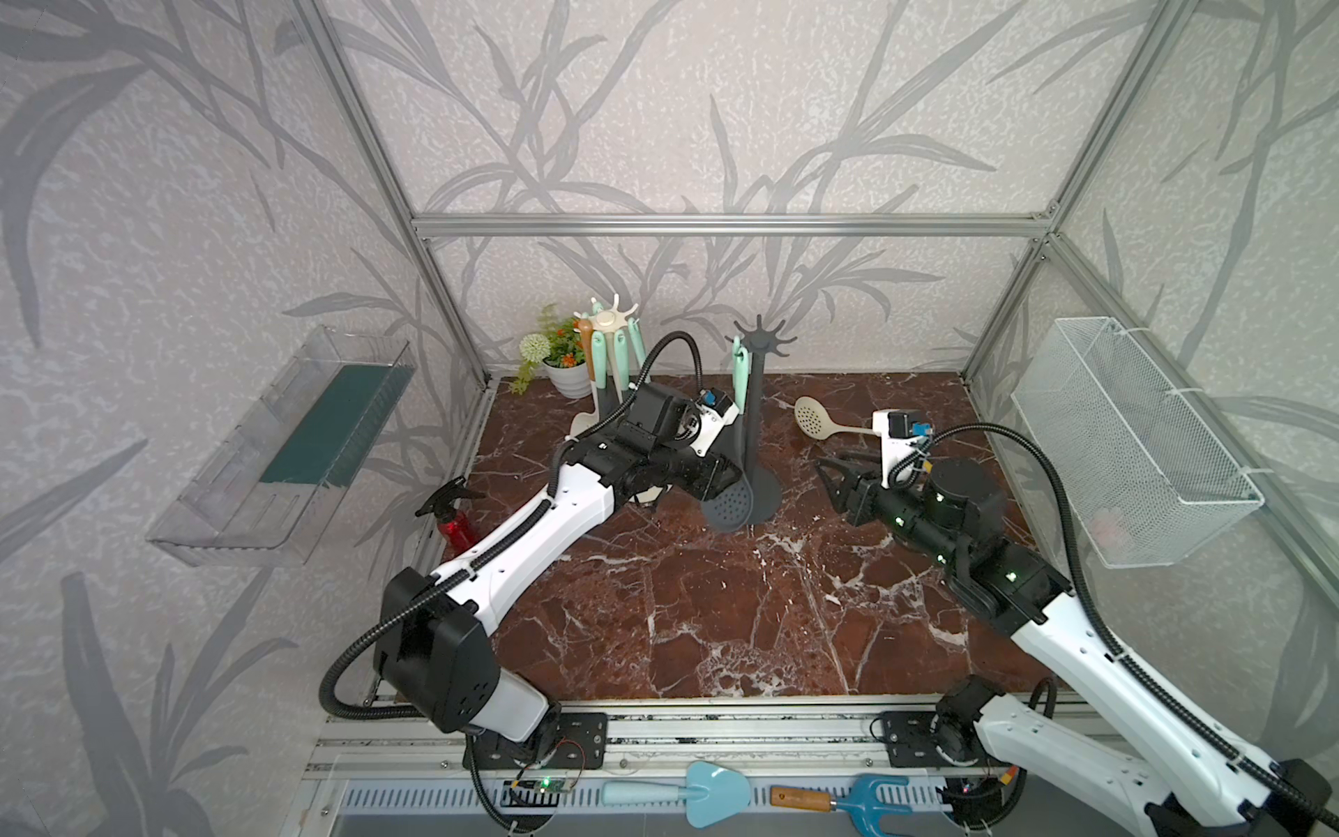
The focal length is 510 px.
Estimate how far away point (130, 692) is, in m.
0.515
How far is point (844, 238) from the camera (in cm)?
101.5
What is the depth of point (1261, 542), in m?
0.629
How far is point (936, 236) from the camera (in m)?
1.007
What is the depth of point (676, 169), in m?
0.901
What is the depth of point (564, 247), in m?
1.014
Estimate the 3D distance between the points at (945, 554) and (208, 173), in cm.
93.4
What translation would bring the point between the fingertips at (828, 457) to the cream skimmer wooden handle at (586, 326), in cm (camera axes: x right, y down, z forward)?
-33.6, -18.4, 2.4
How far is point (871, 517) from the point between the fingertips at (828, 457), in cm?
10.3
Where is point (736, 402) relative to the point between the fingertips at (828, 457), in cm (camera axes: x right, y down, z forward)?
-12.4, -7.5, 3.1
